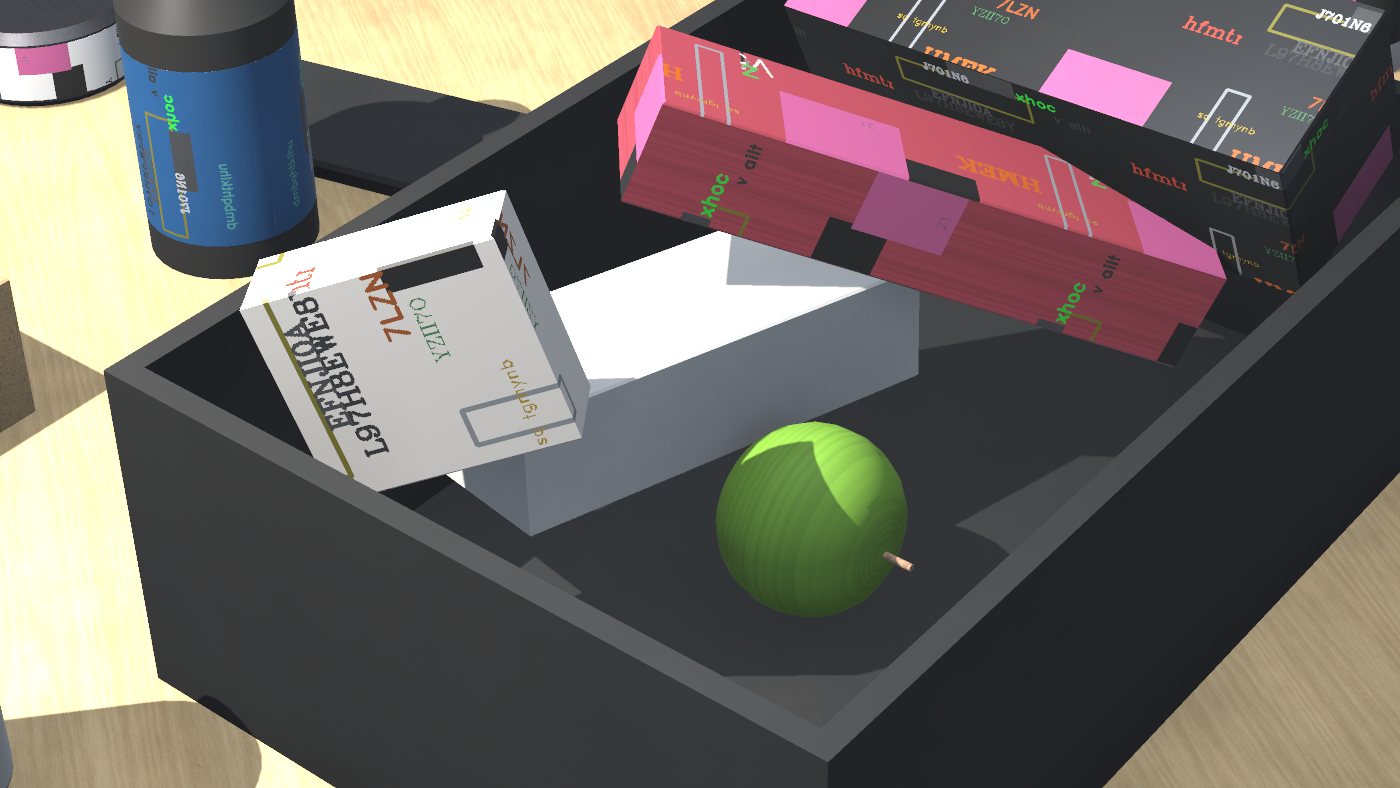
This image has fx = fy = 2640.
Question: distance between the surface at (765, 120) and the box at (906, 198)?
a. 4.1 inches b. 2.9 inches c. 2.0 inches d. 1.4 inches
Answer: c

Question: distance between the surface at (261, 376) and the surface at (842, 91)?
a. 4.9 inches b. 8.2 inches
Answer: b

Question: distance between the surface at (646, 717) and the surface at (498, 318)?
a. 5.2 inches b. 2.4 inches c. 10.9 inches
Answer: a

Question: distance between the surface at (906, 464) and the surface at (507, 375)?
a. 17.7 inches b. 8.2 inches
Answer: b

Question: The surface at (765, 120) is how far from the camera?
a. 21.3 inches b. 32.2 inches
Answer: b

Question: The box at (906, 198) closer than 54 inches to the lens?
a. Yes b. No
Answer: a

Question: How far away from the viewer does the surface at (646, 717) sit?
a. 26.4 inches b. 8.0 inches c. 14.5 inches d. 48.2 inches
Answer: a

Question: Camera-to-surface at (507, 375) range?
a. 4.6 inches b. 15.9 inches c. 8.6 inches d. 29.5 inches
Answer: d

